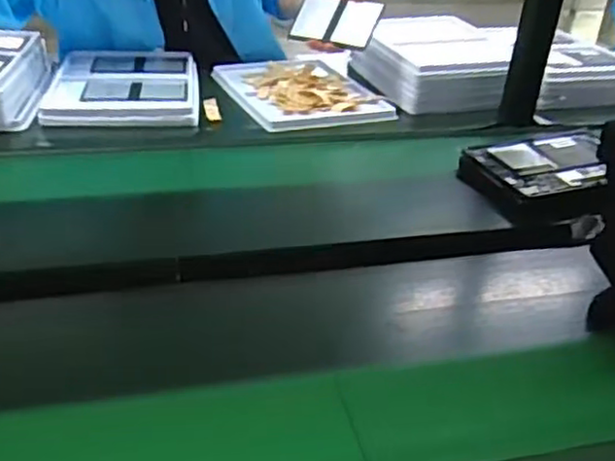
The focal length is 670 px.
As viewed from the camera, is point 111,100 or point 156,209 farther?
point 156,209

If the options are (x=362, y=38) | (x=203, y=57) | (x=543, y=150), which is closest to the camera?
(x=543, y=150)

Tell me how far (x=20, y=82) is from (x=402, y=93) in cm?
63.6

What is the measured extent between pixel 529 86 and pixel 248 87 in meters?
0.488

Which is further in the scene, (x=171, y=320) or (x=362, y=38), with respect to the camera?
(x=171, y=320)

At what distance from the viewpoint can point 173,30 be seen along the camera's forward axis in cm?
127.6

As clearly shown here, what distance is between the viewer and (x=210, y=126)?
3.730 feet

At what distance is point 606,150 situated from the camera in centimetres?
66.1

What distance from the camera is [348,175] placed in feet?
4.425

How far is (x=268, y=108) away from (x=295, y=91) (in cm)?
7.1

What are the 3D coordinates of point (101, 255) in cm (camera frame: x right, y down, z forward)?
(-40.1, 4.8, 129.7)

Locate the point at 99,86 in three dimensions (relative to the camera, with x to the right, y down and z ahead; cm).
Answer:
(-36.3, -25.1, 117.2)

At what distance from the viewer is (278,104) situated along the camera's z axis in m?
1.171

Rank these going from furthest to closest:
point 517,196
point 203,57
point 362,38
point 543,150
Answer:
1. point 203,57
2. point 362,38
3. point 543,150
4. point 517,196

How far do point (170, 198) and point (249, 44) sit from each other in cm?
34.3

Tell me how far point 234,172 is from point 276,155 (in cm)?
9.0

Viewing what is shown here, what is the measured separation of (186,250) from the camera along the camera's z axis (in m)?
1.380

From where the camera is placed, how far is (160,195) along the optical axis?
51.56 inches

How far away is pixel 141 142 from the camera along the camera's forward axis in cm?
111.0

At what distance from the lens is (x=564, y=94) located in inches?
49.68

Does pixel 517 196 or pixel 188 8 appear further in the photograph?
pixel 188 8

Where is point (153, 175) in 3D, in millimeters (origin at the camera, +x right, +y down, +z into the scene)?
(-289, -102, 1250)

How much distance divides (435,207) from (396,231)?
0.096 m
